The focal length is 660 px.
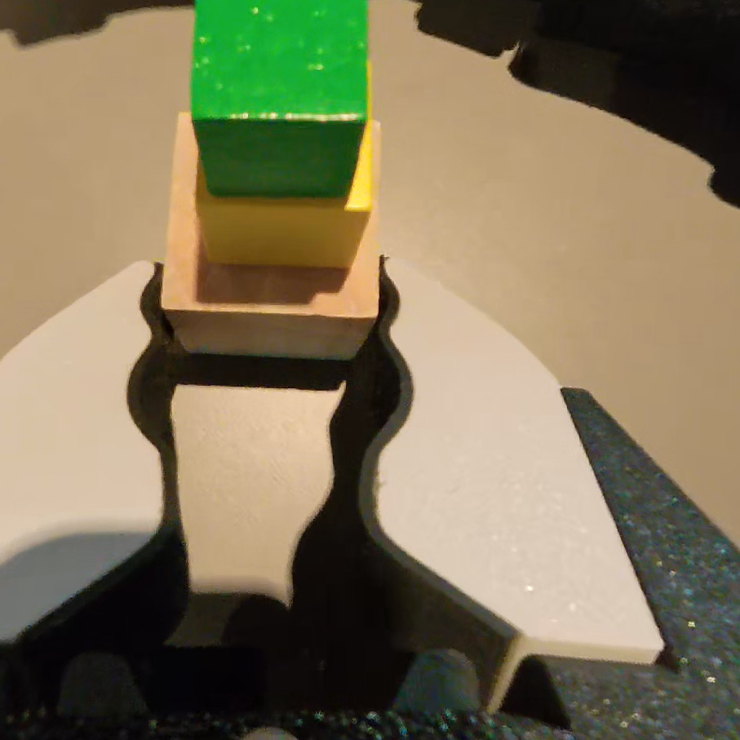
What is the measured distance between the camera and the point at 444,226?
162 mm

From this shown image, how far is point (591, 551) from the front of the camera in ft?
0.26

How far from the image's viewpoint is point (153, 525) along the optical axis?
72mm

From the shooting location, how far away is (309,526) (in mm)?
144

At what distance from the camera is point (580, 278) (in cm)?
16.4

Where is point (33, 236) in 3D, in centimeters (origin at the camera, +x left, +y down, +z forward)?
(8.2, -3.3, 14.6)

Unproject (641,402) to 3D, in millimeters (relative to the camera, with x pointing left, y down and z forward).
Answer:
(-59, 6, 161)

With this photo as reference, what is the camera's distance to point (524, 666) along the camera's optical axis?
67 millimetres

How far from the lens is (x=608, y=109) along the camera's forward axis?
0.17m

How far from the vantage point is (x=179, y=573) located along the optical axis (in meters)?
0.07
